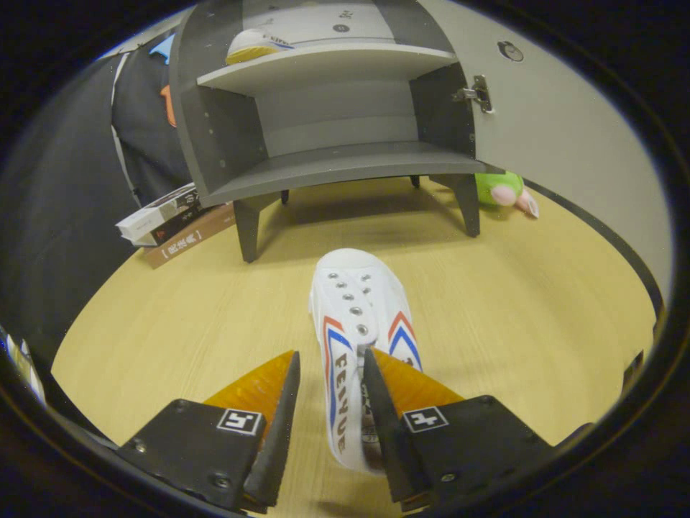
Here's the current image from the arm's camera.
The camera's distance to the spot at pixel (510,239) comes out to 288 millimeters.
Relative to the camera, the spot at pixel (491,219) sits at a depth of 341 millimeters.
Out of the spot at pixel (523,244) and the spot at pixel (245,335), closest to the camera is the spot at pixel (245,335).
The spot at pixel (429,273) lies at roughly 241 millimeters from the camera.
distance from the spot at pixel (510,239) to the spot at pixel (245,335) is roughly 371 millimeters
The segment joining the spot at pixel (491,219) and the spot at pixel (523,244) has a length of 87 millimeters.
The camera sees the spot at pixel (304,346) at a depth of 180 millimeters.
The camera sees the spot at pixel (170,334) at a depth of 197 millimeters.
